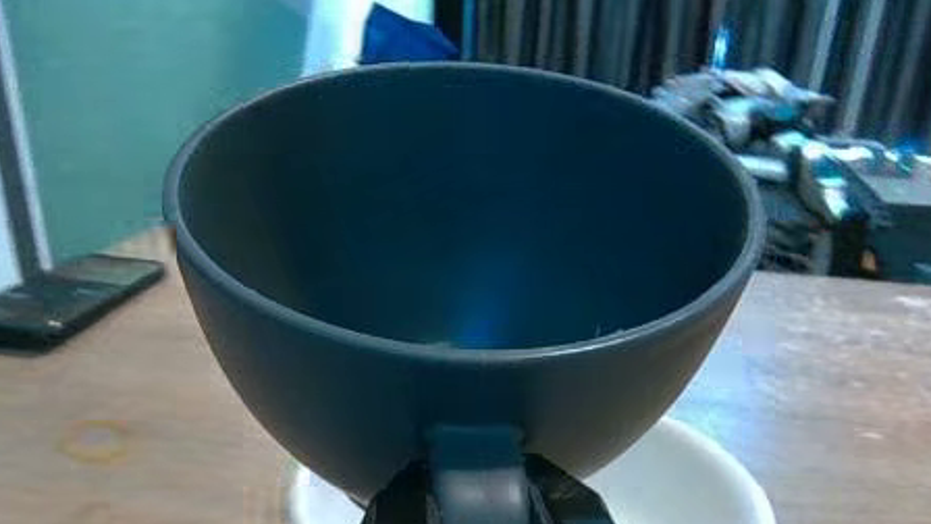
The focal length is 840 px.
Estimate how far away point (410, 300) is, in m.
0.188
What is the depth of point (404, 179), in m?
0.175
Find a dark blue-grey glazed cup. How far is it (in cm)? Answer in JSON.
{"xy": [424, 246], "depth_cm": 18.3}
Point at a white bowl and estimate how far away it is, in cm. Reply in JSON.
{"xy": [693, 512], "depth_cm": 29.1}
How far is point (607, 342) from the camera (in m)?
0.100
